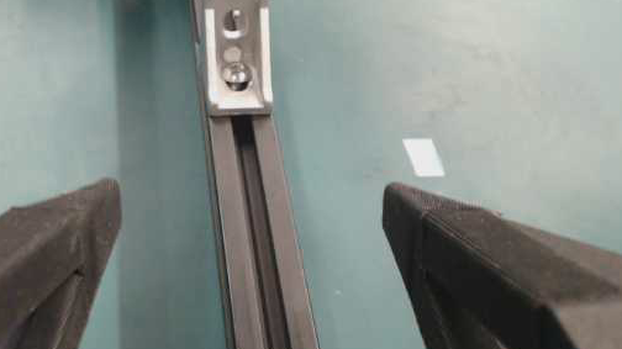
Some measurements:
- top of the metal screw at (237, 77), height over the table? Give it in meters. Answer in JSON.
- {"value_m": 0.041}
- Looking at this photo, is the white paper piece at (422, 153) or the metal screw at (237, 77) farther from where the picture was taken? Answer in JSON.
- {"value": "white paper piece"}
